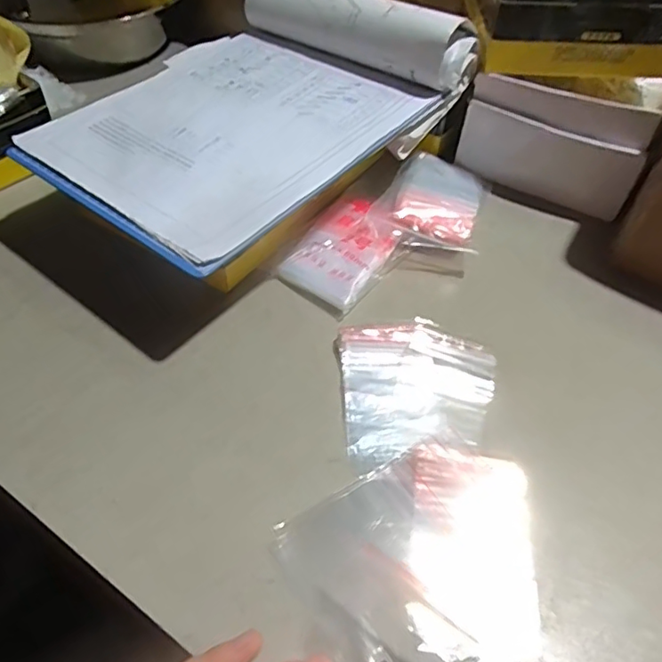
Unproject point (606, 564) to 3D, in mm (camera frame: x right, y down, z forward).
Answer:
(147, 125, 304)

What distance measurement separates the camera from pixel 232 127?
1.427ft

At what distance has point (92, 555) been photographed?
28.3 centimetres

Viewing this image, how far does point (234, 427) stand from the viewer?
349 mm

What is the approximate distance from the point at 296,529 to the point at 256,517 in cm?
2.5

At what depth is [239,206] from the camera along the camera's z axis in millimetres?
365

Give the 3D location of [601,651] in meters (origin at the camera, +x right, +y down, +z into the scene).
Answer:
(0.130, 0.155, 0.273)

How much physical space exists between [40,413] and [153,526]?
11.7 cm

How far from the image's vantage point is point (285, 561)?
0.947 ft

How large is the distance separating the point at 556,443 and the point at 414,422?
0.089m

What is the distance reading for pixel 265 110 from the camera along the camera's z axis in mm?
454

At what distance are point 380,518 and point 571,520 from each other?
108 millimetres

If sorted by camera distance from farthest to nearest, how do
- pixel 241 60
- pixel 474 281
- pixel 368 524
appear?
pixel 241 60 > pixel 474 281 > pixel 368 524

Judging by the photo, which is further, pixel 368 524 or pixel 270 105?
pixel 270 105

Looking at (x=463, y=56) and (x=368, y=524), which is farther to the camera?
(x=463, y=56)

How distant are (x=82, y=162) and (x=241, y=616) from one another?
1.090 ft

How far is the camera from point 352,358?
1.234ft

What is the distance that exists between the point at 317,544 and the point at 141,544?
0.314ft

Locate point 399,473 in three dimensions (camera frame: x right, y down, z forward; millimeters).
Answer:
(39, 84, 324)

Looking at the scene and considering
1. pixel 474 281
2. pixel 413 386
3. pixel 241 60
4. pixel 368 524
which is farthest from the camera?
pixel 241 60

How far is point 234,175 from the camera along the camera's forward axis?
1.283 ft

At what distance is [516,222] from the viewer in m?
0.505

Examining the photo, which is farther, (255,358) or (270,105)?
(270,105)
